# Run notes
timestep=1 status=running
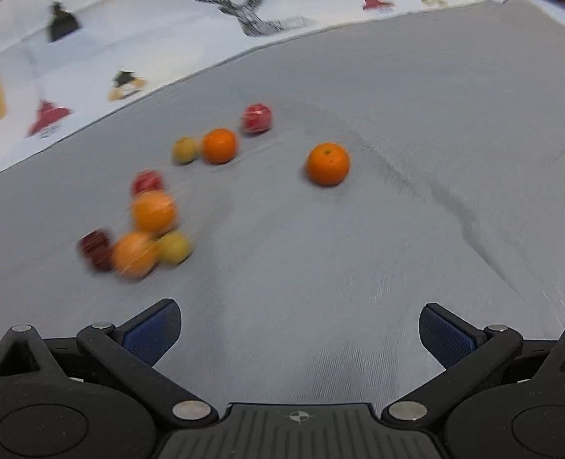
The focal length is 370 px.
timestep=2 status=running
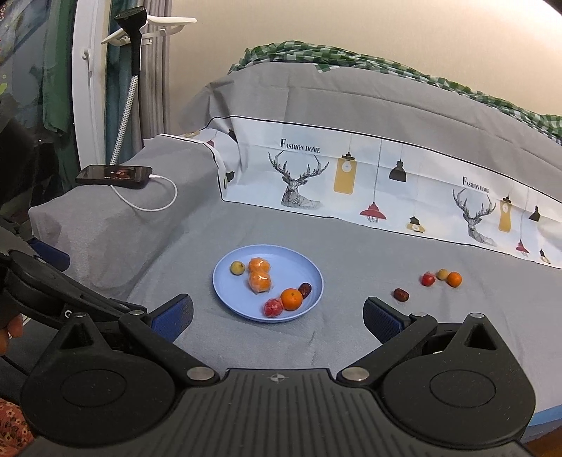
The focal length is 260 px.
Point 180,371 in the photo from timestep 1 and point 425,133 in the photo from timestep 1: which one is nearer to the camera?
point 180,371 in the photo from timestep 1
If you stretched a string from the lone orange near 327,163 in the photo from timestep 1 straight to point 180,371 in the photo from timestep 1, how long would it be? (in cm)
19.5
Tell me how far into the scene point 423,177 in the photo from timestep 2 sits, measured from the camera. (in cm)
73.2
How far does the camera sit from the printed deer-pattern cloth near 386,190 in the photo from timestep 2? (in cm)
76.9
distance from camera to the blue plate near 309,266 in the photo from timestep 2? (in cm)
51.2
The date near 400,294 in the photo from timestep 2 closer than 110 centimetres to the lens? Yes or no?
Yes.
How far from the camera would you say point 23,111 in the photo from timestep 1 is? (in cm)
45.5
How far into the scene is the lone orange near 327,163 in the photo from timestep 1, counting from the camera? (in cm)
29.7
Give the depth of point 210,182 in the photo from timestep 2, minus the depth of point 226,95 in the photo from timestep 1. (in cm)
25.4
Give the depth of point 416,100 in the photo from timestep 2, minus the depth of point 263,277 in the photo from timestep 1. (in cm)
42.2
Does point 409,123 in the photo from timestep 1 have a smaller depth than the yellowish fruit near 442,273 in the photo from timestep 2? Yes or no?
Yes.
